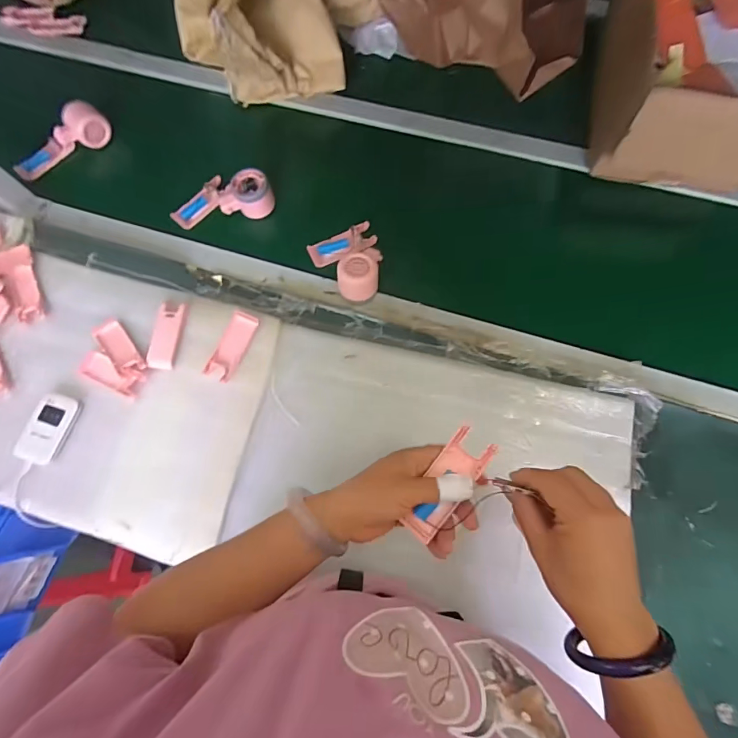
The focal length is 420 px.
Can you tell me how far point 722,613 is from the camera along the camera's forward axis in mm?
508

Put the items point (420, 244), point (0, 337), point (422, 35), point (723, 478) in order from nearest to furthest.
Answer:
point (723, 478) → point (0, 337) → point (422, 35) → point (420, 244)

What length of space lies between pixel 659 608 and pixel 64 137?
3.725 ft

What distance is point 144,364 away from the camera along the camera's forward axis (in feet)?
2.00

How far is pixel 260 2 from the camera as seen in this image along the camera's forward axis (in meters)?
0.65

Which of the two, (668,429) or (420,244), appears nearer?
(668,429)

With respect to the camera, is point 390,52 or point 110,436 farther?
point 390,52

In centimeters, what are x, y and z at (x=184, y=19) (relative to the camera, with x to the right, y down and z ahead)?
(-24.3, -46.1, 55.6)

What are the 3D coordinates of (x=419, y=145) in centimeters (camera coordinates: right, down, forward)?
(10.5, -46.8, 88.2)

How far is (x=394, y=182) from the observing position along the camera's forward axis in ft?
3.00

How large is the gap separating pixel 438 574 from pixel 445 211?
74.6 cm

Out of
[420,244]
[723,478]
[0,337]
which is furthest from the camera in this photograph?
[420,244]

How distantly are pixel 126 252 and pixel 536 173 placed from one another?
783mm

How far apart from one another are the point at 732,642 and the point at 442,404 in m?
0.43

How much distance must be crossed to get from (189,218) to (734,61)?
2.713 feet

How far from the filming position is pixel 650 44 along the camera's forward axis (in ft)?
1.78

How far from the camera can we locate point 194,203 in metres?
0.70

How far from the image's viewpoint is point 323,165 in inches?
33.39

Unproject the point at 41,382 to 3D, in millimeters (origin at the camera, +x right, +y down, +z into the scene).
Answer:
(-480, 20, 619)

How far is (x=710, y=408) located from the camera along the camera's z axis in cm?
56.4

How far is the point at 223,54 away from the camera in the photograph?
1.936ft

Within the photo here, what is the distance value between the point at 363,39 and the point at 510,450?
0.78 metres

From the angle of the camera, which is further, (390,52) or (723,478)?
(390,52)
